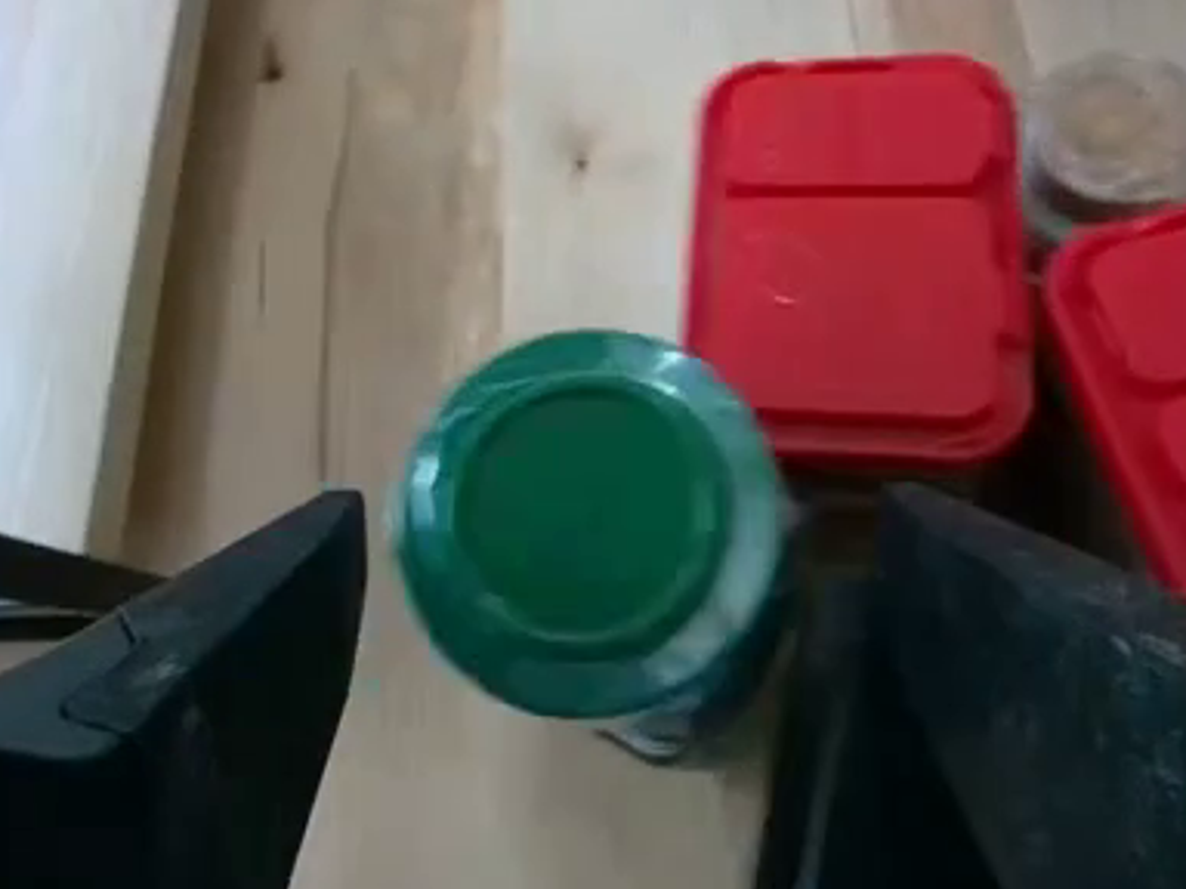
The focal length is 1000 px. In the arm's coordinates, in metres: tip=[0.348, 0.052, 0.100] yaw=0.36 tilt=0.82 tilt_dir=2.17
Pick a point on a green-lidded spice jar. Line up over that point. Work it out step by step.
Green-lidded spice jar: pixel (591, 526)
Going straight down, the gripper lands at: (627, 529)
Offset right in the picture: about -0.002 m
Offset up in the picture: about -0.002 m
Picture right, in the arm's axes = (cos(yaw), sin(yaw)) = (cos(0.36), sin(0.36)) = (0.936, 0.352)
Picture up, in the arm's axes = (-sin(yaw), cos(yaw)) = (-0.352, 0.936)
Move = offset right * picture right + offset up * picture up = -0.002 * (0.936, 0.352) + (-0.002) * (-0.352, 0.936) = (-0.001, -0.003) m
New position = tip + move = (0.348, 0.052) + (-0.001, -0.003) = (0.347, 0.049) m
Distance to move = sqrt((-0.001)^2 + (-0.003)^2) = 0.003 m
Already lined up (within 0.02 m)? 0.003 < 0.02, so yes
